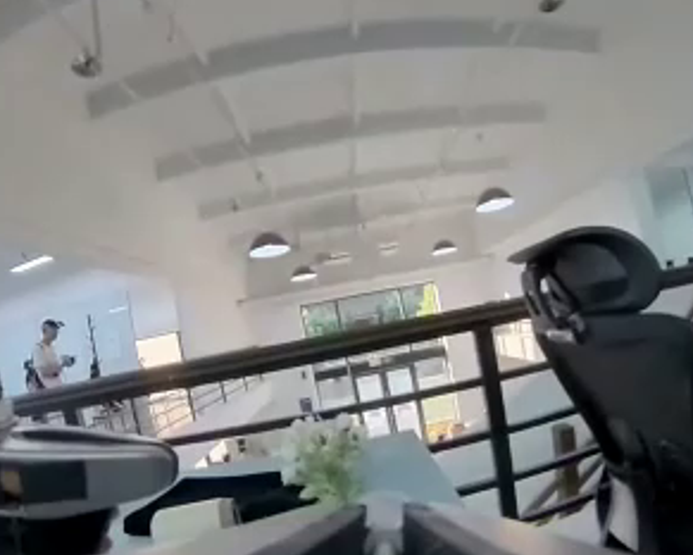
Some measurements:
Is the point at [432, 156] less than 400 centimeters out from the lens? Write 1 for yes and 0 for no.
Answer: 0
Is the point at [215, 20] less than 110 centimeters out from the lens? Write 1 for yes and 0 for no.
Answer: 0
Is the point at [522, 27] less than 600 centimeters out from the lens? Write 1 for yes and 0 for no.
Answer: 1
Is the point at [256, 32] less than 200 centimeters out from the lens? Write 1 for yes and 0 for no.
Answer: 0
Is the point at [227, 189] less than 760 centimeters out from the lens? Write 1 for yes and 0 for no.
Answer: 1
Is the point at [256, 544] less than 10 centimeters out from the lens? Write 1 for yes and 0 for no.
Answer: 1
